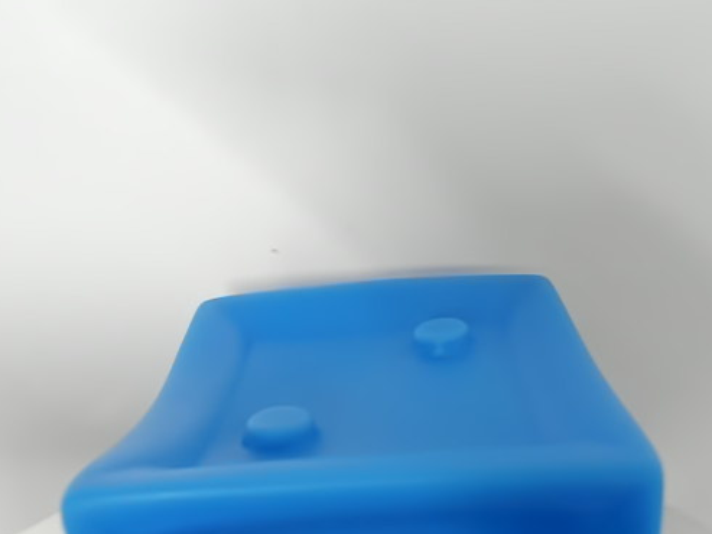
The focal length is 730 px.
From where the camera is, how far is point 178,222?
0.120 meters

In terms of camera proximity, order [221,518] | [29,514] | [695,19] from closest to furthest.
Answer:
[221,518]
[695,19]
[29,514]

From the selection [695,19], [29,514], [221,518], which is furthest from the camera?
[29,514]

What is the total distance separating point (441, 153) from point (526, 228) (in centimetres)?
1.9

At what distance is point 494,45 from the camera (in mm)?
109

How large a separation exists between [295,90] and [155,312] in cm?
4.4

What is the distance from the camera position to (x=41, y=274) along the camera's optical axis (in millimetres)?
123

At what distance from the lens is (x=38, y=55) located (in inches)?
4.46

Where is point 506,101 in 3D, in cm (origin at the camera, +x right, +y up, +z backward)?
(2.3, 2.5, -11.1)

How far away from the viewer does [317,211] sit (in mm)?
118

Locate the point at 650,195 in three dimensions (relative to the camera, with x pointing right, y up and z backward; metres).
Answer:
(0.047, 0.011, -0.114)

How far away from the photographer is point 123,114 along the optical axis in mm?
115

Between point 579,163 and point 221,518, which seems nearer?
point 221,518

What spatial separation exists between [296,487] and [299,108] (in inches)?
2.50

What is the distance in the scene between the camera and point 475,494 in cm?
6.8

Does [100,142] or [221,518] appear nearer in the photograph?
[221,518]

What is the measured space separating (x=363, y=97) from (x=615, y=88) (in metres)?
0.039

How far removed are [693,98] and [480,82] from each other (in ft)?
0.108

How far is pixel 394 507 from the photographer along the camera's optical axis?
68 mm

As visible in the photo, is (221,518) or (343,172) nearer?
(221,518)

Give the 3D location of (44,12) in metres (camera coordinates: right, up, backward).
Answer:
(-0.046, 0.038, -0.111)

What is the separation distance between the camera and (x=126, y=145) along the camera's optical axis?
0.382 ft

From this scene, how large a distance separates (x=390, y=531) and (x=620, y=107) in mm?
75
